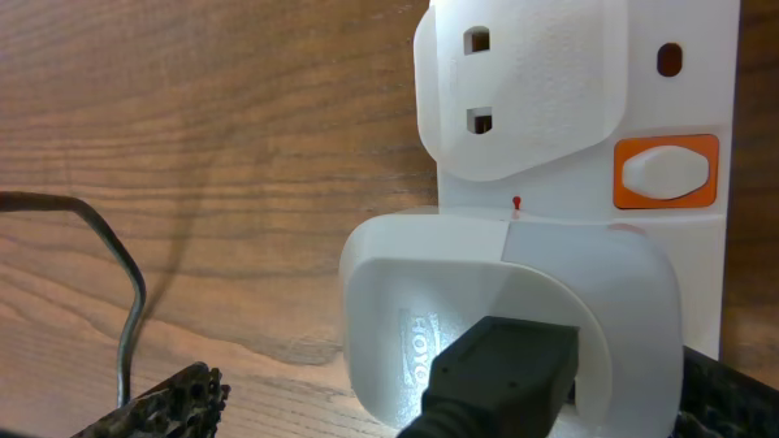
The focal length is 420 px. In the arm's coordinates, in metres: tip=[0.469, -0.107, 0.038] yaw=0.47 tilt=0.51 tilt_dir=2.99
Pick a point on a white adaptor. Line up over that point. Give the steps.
White adaptor: at (576, 90)
Spot straight below the gripper: (411, 386)
Error right in the picture ≈ 0.030 m
Error up in the picture ≈ 0.066 m
Picture right, in the arm's axes = (cos(yaw), sin(yaw)) = (cos(0.47), sin(0.47)) = (0.892, 0.453)
Picture up, in the arm's axes = (-sin(yaw), cos(yaw)) = (-0.453, 0.892)
Move = error right · picture right + error up · picture up = 0.030 · (0.892, 0.453) + 0.066 · (-0.453, 0.892) = (-0.003, 0.072) m
New position = tip + move = (0.469, -0.107) + (-0.003, 0.072) = (0.466, -0.035) m
Distance to move = √((-0.003)² + 0.072²) = 0.072 m
Lined up already (within 0.02 m)? 0.072 ≥ 0.02, so no
